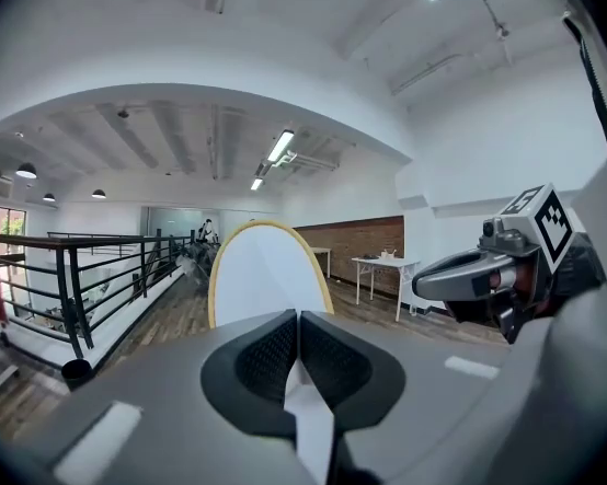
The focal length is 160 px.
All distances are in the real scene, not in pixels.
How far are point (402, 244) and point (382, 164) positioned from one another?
144.1cm

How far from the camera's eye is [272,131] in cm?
310.6

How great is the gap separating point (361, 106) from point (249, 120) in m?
2.380

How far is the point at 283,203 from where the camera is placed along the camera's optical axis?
6472 mm

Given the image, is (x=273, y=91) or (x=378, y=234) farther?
(x=378, y=234)

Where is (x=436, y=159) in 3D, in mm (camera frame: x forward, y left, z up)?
(1698, -1779, 1074)

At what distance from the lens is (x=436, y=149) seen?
166.9 centimetres

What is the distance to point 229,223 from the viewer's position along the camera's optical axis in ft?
18.024

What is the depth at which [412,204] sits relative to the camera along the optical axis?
205.1 centimetres

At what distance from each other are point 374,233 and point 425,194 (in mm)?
1291

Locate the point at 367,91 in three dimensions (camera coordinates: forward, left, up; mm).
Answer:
(1483, -803, 1825)

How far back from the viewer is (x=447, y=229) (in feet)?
5.868

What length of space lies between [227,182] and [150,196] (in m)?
2.835

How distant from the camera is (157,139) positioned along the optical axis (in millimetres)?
2894

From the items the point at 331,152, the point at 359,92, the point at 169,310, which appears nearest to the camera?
the point at 359,92

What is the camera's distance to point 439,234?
1889 millimetres

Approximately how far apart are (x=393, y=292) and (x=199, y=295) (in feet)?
11.035

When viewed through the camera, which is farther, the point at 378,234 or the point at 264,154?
the point at 264,154

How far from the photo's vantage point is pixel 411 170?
191.0 cm

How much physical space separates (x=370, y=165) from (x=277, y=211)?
436.4cm

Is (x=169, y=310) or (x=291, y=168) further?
(x=291, y=168)

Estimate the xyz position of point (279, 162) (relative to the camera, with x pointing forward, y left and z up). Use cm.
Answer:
(347.0, 52.8, 181.6)

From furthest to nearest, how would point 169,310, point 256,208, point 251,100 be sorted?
point 256,208 > point 169,310 > point 251,100
